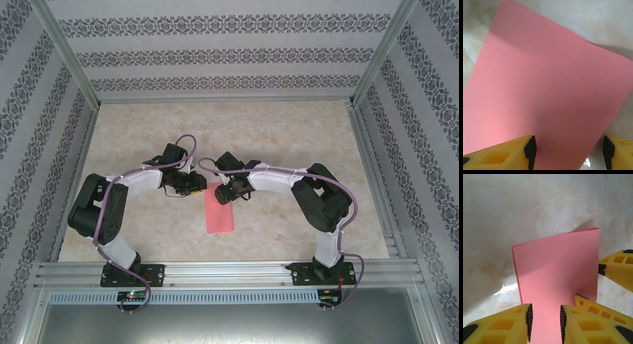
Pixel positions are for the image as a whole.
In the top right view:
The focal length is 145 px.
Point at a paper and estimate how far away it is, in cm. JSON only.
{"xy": [551, 82], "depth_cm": 9.1}
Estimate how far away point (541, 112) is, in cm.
9.4
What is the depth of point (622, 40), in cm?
8.4
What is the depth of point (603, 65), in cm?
8.5
